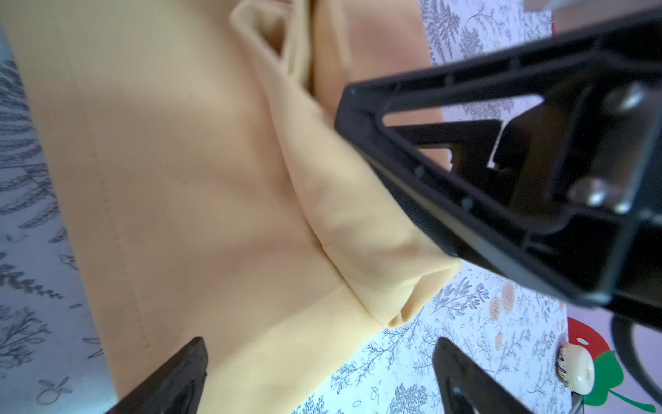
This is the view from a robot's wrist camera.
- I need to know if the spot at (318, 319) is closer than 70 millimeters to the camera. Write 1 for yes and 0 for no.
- 0
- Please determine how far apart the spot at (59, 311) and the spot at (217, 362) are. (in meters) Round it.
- Straight line: 0.07 meters.
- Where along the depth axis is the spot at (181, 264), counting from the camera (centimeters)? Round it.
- About 11 centimeters from the camera.
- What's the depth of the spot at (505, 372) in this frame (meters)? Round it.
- Close to 0.29 meters.
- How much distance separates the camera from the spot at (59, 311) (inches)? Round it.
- Roughly 4 inches.
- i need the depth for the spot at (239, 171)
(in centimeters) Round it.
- It's roughly 13 centimeters from the lens.
